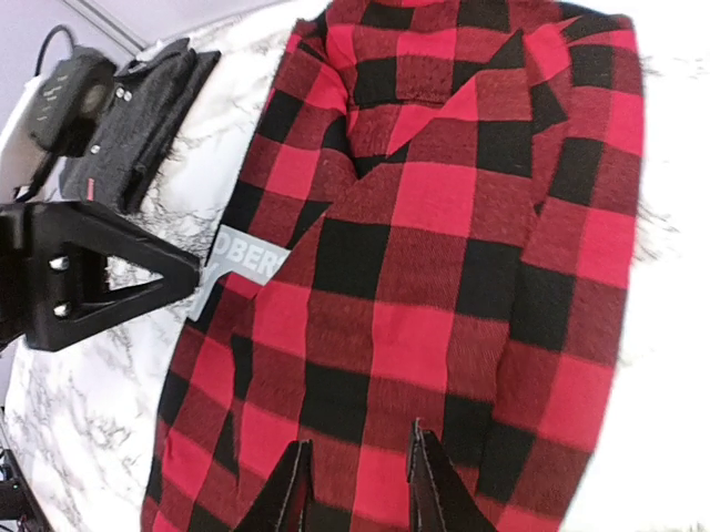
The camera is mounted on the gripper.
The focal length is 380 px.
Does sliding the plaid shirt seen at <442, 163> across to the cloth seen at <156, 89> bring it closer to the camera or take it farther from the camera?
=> farther
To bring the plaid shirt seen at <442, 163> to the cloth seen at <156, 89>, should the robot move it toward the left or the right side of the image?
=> left
